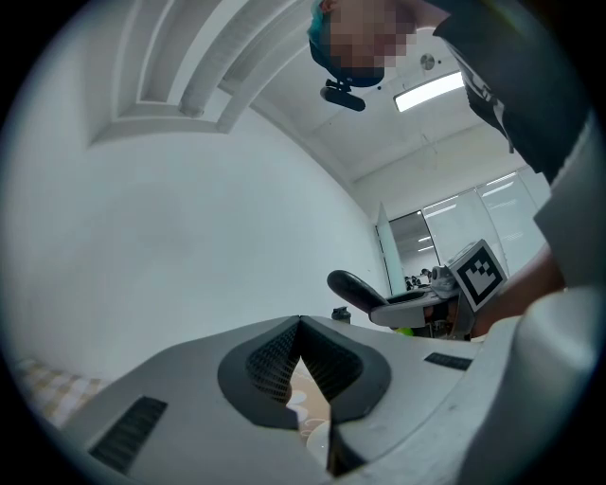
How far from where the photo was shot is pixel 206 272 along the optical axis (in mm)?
427

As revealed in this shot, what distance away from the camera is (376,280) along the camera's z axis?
1813 mm

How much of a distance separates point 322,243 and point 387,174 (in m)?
2.867

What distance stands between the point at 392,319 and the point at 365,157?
3.246m

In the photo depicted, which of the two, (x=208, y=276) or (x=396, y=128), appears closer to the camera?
(x=208, y=276)

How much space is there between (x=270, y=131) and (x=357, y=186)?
104.97 inches

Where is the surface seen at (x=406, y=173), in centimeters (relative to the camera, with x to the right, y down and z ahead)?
(221.3, -147.3, 249.1)

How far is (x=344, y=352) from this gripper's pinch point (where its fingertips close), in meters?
0.055

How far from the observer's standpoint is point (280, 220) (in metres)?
0.791

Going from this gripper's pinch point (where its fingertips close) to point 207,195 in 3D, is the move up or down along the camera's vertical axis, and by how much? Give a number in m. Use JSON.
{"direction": "up", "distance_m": 0.245}

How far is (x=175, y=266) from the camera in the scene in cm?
35.6

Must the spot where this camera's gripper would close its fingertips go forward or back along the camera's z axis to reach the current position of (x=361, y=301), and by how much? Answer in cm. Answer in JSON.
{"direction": "forward", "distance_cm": 9.4}

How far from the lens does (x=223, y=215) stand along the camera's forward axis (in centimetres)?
53.9

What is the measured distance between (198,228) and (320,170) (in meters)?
1.497

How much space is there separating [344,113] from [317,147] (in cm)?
71.7

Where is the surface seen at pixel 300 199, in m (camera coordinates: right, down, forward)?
(-0.018, -0.319, 1.026)

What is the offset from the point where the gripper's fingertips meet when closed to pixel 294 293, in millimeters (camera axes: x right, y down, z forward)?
(-53, 199, 577)

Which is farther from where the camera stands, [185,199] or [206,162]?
[206,162]

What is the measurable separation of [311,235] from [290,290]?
43.1 centimetres

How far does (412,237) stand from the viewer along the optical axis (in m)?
2.620

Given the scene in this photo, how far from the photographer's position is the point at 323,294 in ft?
2.812

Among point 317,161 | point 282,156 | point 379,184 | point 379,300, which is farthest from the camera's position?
point 379,184

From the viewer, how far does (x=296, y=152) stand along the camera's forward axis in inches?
50.21

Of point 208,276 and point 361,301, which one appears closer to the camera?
point 361,301

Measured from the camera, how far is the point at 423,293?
0.189m

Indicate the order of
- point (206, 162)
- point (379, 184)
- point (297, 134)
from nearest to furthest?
point (206, 162), point (297, 134), point (379, 184)

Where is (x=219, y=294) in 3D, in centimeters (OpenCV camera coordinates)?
(-28.8, 17.7, 43.4)
